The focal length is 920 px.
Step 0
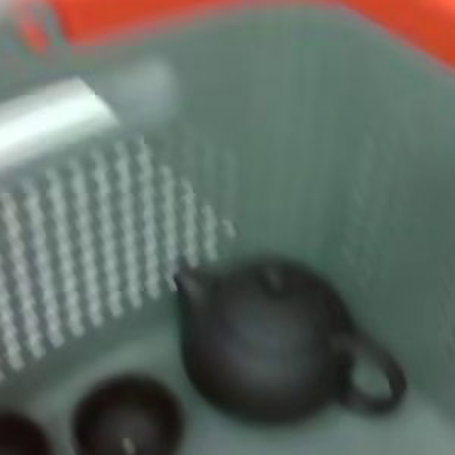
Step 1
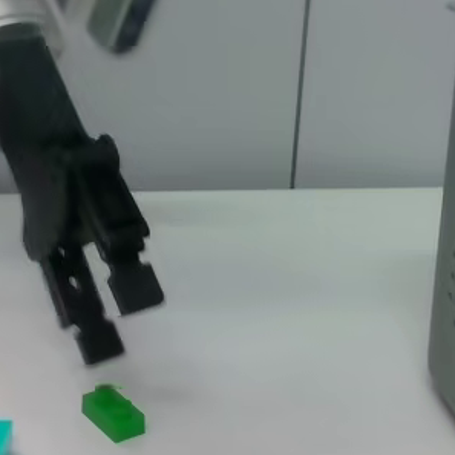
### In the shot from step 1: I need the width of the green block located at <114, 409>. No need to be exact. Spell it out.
two centimetres

